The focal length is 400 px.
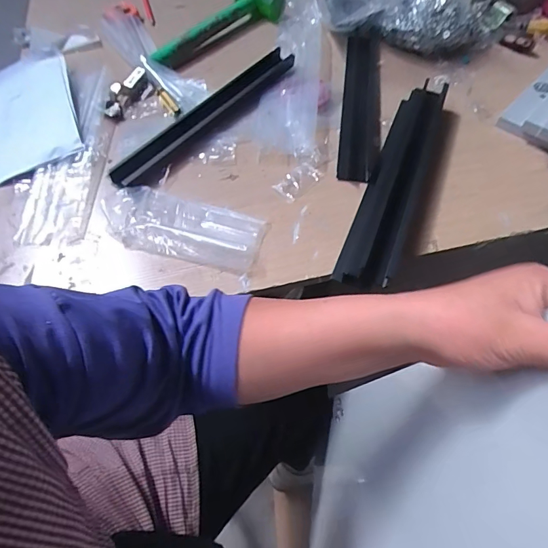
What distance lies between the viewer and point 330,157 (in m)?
0.604

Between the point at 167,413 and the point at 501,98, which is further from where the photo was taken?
the point at 501,98

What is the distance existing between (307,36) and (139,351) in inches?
28.16

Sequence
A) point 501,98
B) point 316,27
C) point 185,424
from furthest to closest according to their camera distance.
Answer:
point 316,27
point 501,98
point 185,424

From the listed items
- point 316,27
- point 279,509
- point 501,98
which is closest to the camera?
point 501,98

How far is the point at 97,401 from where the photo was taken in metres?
0.263

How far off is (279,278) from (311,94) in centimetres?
36.6

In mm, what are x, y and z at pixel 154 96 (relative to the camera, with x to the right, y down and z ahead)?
(-201, -298, 678)

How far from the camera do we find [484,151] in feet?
1.998

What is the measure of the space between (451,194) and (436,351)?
370 mm

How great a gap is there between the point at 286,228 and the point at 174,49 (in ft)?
1.493

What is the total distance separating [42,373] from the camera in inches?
9.34

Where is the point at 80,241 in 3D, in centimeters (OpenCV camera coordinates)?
(-25.2, -4.2, 52.8)

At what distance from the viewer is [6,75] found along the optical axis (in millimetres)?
742

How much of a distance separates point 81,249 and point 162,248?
109 mm

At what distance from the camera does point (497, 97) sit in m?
0.679

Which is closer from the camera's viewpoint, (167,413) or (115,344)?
(115,344)

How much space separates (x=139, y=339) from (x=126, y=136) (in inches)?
17.88

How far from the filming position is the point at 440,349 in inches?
9.93

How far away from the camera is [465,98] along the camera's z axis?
2.303ft

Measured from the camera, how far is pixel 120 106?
670mm

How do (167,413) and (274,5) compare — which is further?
(274,5)

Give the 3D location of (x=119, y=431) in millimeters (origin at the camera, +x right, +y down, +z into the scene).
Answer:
(-125, 127, 327)
